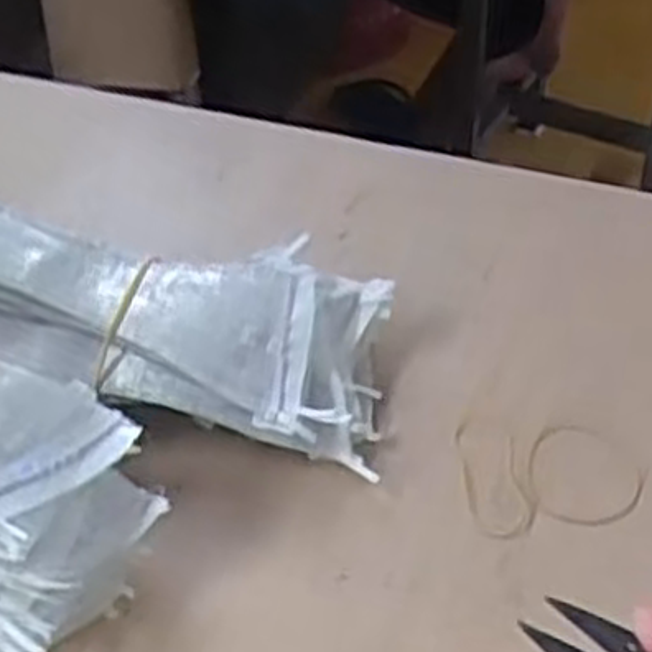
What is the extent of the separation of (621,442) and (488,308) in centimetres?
8.5

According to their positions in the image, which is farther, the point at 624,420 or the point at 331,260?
the point at 331,260

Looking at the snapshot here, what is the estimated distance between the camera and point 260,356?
465 mm

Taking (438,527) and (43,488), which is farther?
(438,527)

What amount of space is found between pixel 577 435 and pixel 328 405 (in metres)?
0.103

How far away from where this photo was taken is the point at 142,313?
0.473m

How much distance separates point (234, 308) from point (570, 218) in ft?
0.558

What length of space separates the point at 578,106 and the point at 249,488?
1.317 m

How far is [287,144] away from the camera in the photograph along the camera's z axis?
2.041 feet

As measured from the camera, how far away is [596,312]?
52.0cm

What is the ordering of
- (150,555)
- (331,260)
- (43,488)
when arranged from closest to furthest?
(43,488) < (150,555) < (331,260)

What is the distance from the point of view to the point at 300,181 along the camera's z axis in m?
0.598

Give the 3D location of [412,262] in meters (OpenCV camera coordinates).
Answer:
(0.038, -0.028, 0.536)

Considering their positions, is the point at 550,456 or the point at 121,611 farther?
the point at 550,456

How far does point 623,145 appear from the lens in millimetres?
1693

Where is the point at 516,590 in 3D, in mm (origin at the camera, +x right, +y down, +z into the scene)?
(70, 98, 439)

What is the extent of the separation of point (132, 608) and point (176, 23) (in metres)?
0.633

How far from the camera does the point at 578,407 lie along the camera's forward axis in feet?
1.609

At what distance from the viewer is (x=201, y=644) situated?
1.417ft

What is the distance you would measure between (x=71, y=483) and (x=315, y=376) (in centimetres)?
11.0

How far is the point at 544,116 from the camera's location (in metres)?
1.734

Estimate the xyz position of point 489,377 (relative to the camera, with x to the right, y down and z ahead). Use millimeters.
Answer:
(68, 22, 502)

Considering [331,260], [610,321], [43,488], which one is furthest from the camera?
[331,260]
